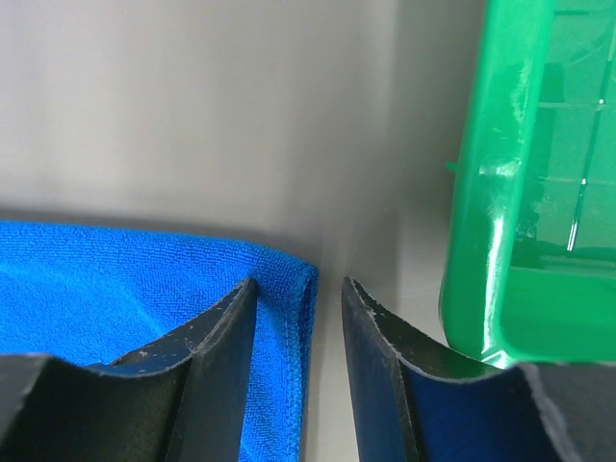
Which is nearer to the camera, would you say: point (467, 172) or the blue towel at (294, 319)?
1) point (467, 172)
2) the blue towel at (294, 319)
1
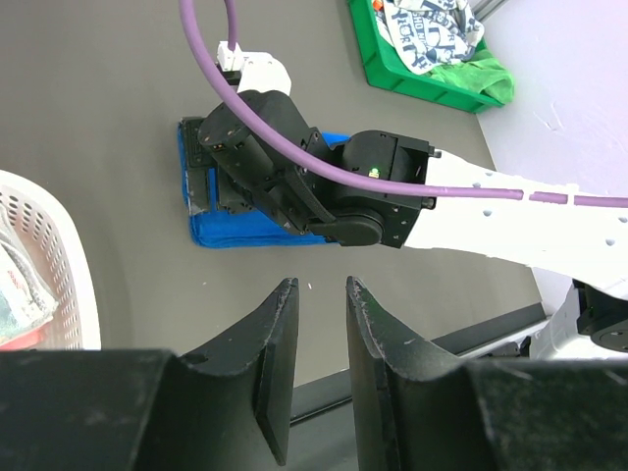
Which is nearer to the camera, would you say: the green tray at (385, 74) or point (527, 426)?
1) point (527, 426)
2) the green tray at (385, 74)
1
